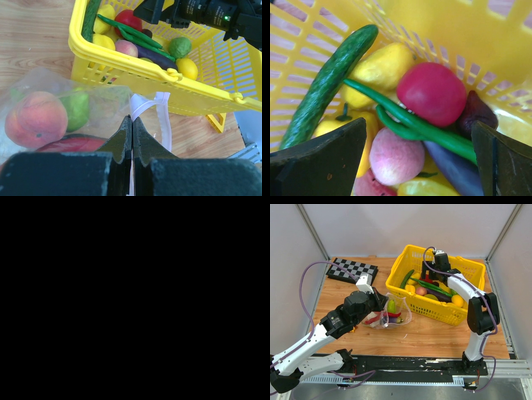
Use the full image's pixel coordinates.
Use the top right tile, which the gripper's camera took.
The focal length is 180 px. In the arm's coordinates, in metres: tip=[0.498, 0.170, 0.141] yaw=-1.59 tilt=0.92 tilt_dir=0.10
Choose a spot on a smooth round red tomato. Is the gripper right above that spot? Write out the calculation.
Smooth round red tomato: pixel (432, 93)
Where the gripper would land: (428, 119)
Offset right in the image ≈ 0.005 m
Offset up in the image ≈ 0.027 m
Image right, in the arm's axes = (cos(yaw), sin(yaw)) = (cos(-1.59), sin(-1.59)) = (-0.019, -1.000)
Image up, in the arm's axes = (-sin(yaw), cos(yaw)) = (1.000, -0.019)
Move = offset right · image right + offset up · image up = 0.005 · (-0.019, -1.000) + 0.027 · (1.000, -0.019) = (0.027, -0.006) m
Target = tip + move = (0.498, 0.170) + (0.027, -0.006) = (0.525, 0.164) m
Distance to move = √(0.027² + (-0.006)²) = 0.028 m
Lined up (within 0.02 m)? 0.028 ≥ 0.02, so no
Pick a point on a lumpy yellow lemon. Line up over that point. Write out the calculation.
Lumpy yellow lemon: pixel (379, 70)
Where the gripper would land: (428, 119)
Offset right in the image ≈ -0.061 m
Offset up in the image ≈ 0.058 m
Image right, in the arm's axes = (cos(yaw), sin(yaw)) = (cos(-1.59), sin(-1.59)) = (-0.019, -1.000)
Image up, in the arm's axes = (-sin(yaw), cos(yaw)) = (1.000, -0.019)
Move = offset right · image right + offset up · image up = -0.061 · (-0.019, -1.000) + 0.058 · (1.000, -0.019) = (0.059, 0.060) m
Target = tip + move = (0.498, 0.170) + (0.059, 0.060) = (0.557, 0.230) m
Distance to move = √(0.059² + 0.060²) = 0.084 m
Lined up before the move (within 0.02 m)? 0.084 ≥ 0.02, so no
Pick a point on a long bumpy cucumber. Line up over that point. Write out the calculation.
Long bumpy cucumber: pixel (326, 87)
Where the gripper would land: (428, 119)
Offset right in the image ≈ -0.117 m
Offset up in the image ≈ 0.037 m
Image right, in the arm's axes = (cos(yaw), sin(yaw)) = (cos(-1.59), sin(-1.59)) = (-0.019, -1.000)
Image up, in the arm's axes = (-sin(yaw), cos(yaw)) = (1.000, -0.019)
Move = offset right · image right + offset up · image up = -0.117 · (-0.019, -1.000) + 0.037 · (1.000, -0.019) = (0.039, 0.116) m
Target = tip + move = (0.498, 0.170) + (0.039, 0.116) = (0.537, 0.286) m
Distance to move = √(0.039² + 0.116²) = 0.122 m
Lined up before the move (within 0.02 m)? 0.122 ≥ 0.02, so no
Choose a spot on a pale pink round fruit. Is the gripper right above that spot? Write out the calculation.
Pale pink round fruit: pixel (396, 157)
Where the gripper would land: (428, 119)
Offset right in the image ≈ -0.038 m
Offset up in the image ≈ -0.045 m
Image right, in the arm's axes = (cos(yaw), sin(yaw)) = (cos(-1.59), sin(-1.59)) = (-0.019, -1.000)
Image up, in the arm's axes = (-sin(yaw), cos(yaw)) = (1.000, -0.019)
Move = offset right · image right + offset up · image up = -0.038 · (-0.019, -1.000) + (-0.045) · (1.000, -0.019) = (-0.044, 0.039) m
Target = tip + move = (0.498, 0.170) + (-0.044, 0.039) = (0.454, 0.209) m
Distance to move = √((-0.044)² + 0.039²) = 0.059 m
Lined up (within 0.02 m)? 0.059 ≥ 0.02, so no
